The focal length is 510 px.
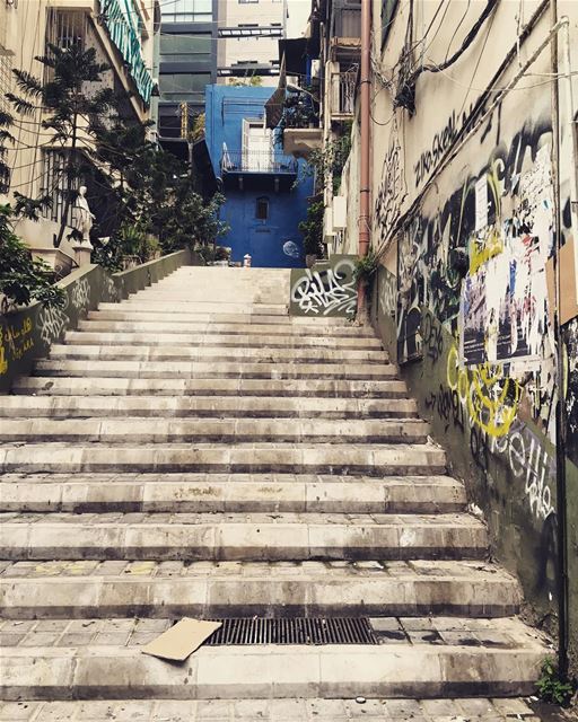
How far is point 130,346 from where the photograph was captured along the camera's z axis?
23.2 feet

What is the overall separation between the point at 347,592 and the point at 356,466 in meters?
1.63

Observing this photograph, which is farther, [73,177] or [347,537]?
[73,177]

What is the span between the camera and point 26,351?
20.5 ft

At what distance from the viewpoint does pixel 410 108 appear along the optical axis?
21.4 ft

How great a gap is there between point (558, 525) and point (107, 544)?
10.0 ft

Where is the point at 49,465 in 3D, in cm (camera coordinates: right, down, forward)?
(-224, 97, 473)

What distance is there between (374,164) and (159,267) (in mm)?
6339

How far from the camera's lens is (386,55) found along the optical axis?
8.26m

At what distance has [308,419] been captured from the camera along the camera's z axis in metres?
5.74

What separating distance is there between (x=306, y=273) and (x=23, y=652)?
279 inches

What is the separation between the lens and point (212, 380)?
20.6 ft

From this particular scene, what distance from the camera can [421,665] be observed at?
2.83m

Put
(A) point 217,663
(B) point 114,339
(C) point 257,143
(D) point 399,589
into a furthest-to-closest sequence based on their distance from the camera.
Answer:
(C) point 257,143, (B) point 114,339, (D) point 399,589, (A) point 217,663

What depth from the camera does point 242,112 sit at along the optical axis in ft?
88.5

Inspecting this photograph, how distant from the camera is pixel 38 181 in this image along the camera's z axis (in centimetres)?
1348

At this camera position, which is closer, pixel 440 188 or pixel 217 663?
pixel 217 663

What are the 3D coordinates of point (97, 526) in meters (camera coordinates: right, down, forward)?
(-1.46, 1.26, 3.87)

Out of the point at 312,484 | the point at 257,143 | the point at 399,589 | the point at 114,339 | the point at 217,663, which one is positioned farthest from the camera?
the point at 257,143

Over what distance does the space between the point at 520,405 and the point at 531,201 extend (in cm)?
136

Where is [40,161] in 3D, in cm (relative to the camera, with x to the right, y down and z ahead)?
(-666, -533, 1356)

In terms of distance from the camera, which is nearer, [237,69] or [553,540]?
[553,540]

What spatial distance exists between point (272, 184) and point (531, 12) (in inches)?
931
